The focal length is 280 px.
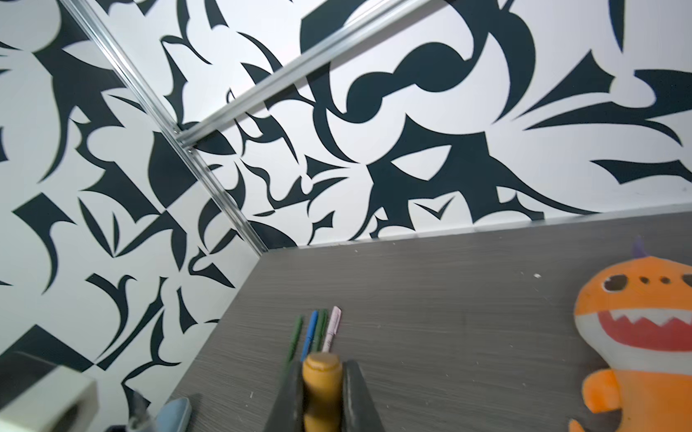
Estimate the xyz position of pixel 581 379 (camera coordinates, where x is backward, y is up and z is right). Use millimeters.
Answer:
(-345, -178, 270)

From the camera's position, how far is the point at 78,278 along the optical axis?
1.768ft

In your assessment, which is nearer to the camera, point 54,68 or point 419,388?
point 419,388

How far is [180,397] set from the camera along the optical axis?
583 millimetres

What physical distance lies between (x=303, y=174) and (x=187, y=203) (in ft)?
1.172

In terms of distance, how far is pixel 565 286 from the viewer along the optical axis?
1.410ft

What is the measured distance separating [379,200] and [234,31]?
17.55 inches

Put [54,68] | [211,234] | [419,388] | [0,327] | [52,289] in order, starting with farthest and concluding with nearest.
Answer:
[211,234] > [54,68] > [52,289] > [0,327] > [419,388]

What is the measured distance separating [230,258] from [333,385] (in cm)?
86.1

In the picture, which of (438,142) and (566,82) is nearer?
(566,82)

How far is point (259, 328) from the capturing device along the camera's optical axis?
0.640m

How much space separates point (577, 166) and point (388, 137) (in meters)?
0.313

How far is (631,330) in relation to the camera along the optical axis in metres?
0.290

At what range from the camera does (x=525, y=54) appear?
1.385ft

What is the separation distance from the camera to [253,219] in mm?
876

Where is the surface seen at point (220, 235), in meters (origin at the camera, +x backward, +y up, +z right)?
(-0.837, -0.057, -0.395)

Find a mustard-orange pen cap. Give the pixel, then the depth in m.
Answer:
(321,374), 0.079 m

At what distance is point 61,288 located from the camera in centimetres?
51.5
